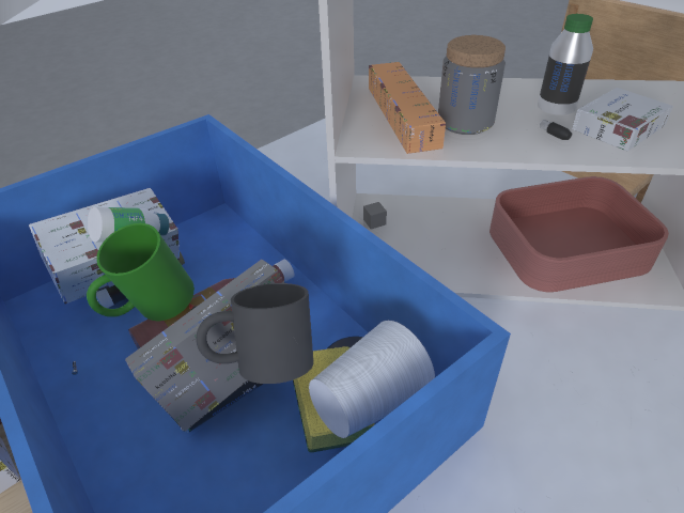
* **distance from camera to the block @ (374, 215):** 84.5 centimeters.
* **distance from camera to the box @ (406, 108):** 62.9 centimeters.
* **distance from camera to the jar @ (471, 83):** 59.7 centimeters.
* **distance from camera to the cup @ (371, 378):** 49.0 centimeters.
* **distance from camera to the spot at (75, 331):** 72.4 centimeters.
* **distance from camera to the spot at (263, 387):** 64.6 centimeters.
